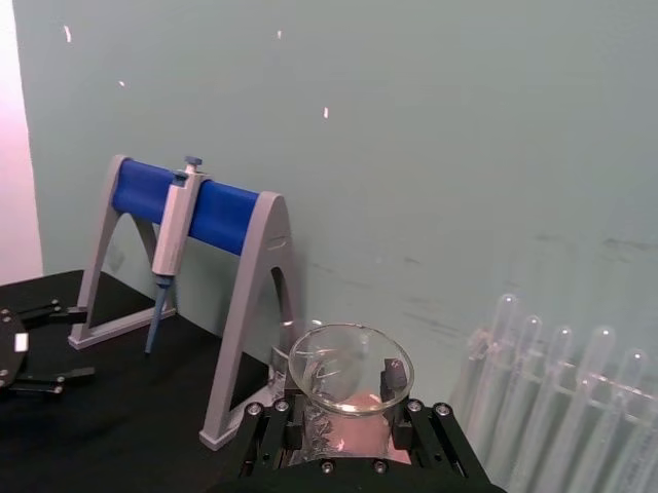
> So how far away from us is the spot at column 192, row 325 in this picture (millimeters)?
Approximately 681 mm.
> Depth to the spot at column 602, row 464, please. Give it in millimeters.
Approximately 359 mm.
> How far does the spot at column 256, row 49 lie from the point of view of this shot (millimeters)?
Approximately 501 mm.
